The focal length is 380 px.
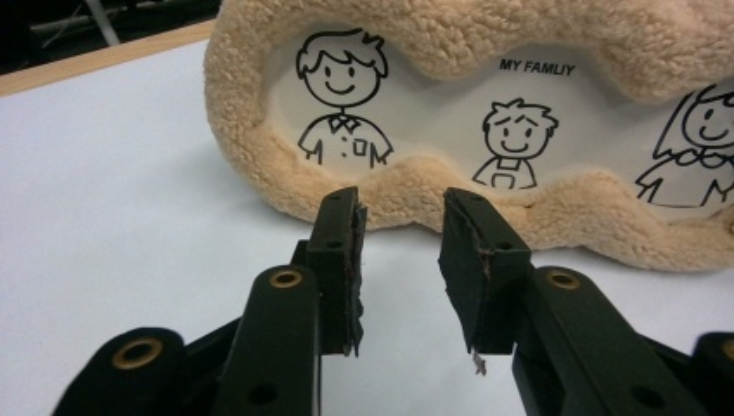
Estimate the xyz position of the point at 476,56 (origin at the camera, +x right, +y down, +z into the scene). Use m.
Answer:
(0.043, -0.059, 0.146)

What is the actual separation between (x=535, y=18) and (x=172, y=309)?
19.7 cm

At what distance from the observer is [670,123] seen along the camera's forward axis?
0.16 metres

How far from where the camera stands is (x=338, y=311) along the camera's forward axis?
3.11 inches

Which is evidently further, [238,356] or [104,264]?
[104,264]

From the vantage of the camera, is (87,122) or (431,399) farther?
(87,122)

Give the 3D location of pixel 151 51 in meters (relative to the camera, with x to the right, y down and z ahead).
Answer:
(-0.197, -0.144, 0.341)

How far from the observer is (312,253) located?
0.08 m

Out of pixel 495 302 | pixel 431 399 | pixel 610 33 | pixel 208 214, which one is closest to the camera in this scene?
pixel 495 302

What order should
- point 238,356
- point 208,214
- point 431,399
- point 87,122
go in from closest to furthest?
1. point 238,356
2. point 431,399
3. point 208,214
4. point 87,122

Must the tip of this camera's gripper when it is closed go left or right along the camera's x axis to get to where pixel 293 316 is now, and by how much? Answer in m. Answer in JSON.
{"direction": "left", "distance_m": 0.022}

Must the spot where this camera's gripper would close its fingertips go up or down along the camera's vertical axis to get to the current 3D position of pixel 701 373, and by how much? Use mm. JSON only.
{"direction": "down", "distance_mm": 18}

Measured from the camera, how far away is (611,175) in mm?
176

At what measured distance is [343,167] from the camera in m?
0.19

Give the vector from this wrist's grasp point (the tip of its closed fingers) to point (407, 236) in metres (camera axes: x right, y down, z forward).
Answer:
(0.013, 0.008, 0.094)

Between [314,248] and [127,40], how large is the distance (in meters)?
1.83

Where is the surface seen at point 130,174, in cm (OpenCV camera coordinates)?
(-14.9, -2.2, 23.5)

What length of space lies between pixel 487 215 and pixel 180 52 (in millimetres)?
342

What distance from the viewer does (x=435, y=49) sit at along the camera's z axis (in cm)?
14.4

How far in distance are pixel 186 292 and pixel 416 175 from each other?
0.13 m

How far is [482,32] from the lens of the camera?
13.9cm

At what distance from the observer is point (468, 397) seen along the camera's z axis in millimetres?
155

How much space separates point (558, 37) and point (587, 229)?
93mm

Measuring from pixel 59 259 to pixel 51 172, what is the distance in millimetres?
75

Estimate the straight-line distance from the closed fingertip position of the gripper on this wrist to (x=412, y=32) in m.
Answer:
0.08

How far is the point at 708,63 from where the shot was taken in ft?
0.43
